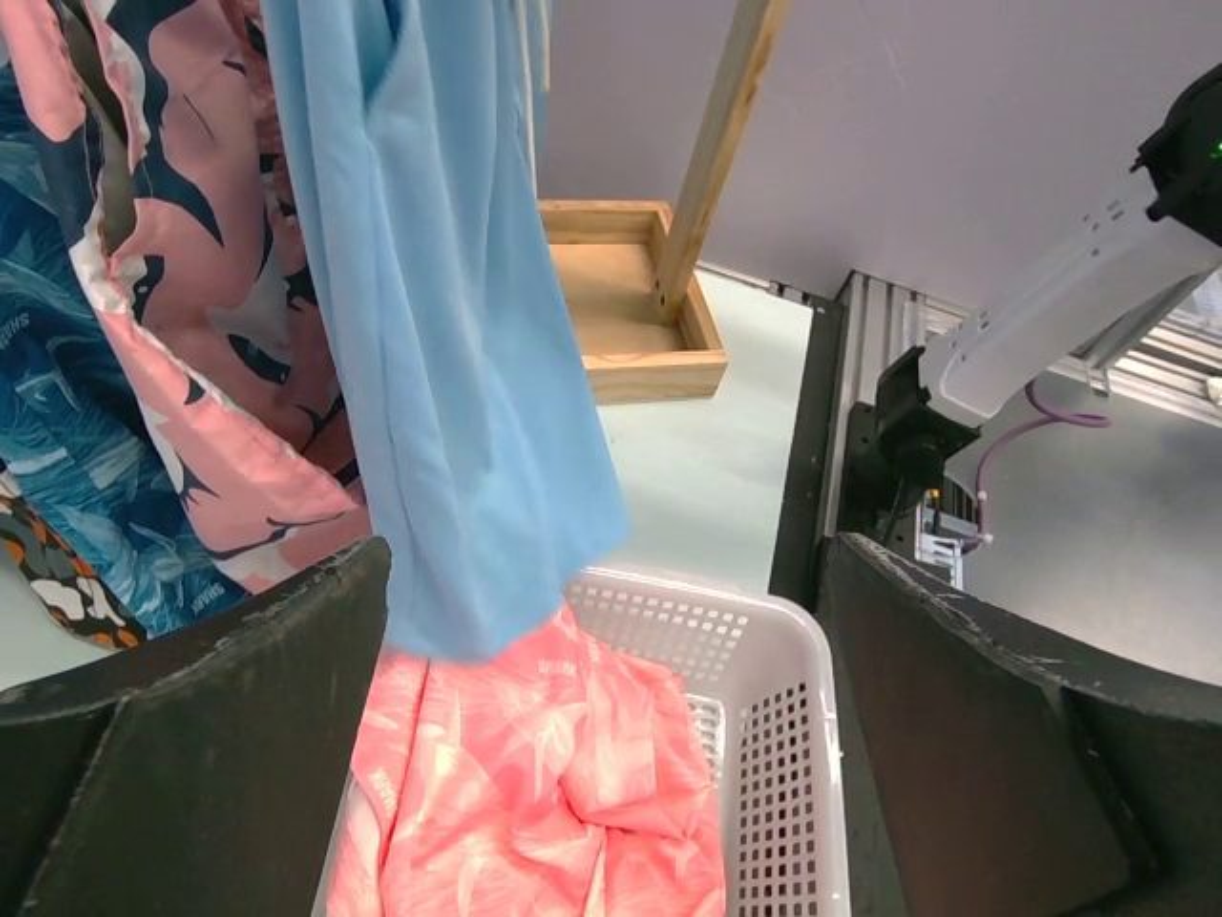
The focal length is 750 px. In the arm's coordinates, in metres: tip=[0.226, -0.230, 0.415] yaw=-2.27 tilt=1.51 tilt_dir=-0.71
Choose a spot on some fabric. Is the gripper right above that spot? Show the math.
Fabric: pixel (537, 782)
Going straight down, the gripper lands at: (520, 844)
Gap right in the picture ~ 0.006 m
Gap up in the picture ~ 0.026 m
Picture right, in the arm's axes = (cos(yaw), sin(yaw)) = (cos(-2.27), sin(-2.27)) = (-0.644, -0.765)
Picture up, in the arm's axes = (-sin(yaw), cos(yaw)) = (0.765, -0.644)
Move = gap right * picture right + gap up * picture up = 0.006 * (-0.644, -0.765) + 0.026 * (0.765, -0.644) = (0.016, -0.021) m
Target = tip + move = (0.226, -0.230) + (0.016, -0.021) = (0.242, -0.251) m
Length of the move = sqrt(0.016**2 + (-0.021)**2) = 0.026 m
Lined up (within 0.02 m)? 0.026 >= 0.02, so no
